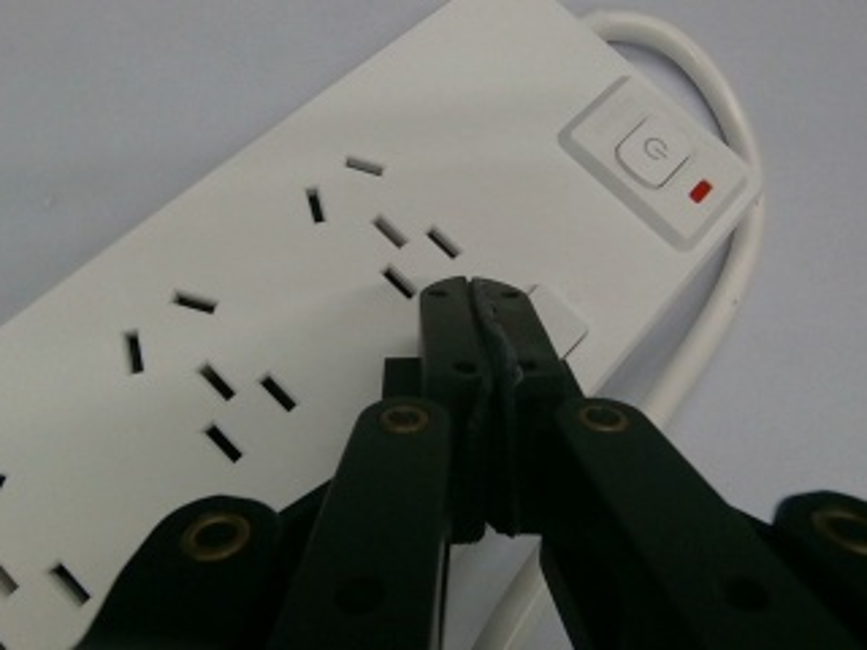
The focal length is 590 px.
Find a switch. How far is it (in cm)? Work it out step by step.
Position in the image: (654, 153)
Endpoints: (633, 130), (674, 170)
Size in pixels = √((674 - 633)² + (170 - 130)²) = 57 px
True size ≈ 1.3 cm
Distance = focal length × true size / size in pixels = 590 × 1.3 / 57 = 13.5 cm
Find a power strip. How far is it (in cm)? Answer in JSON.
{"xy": [494, 158], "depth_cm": 12.8}
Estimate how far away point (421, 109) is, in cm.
12.9
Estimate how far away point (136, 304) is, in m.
0.11
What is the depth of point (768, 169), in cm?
16.8
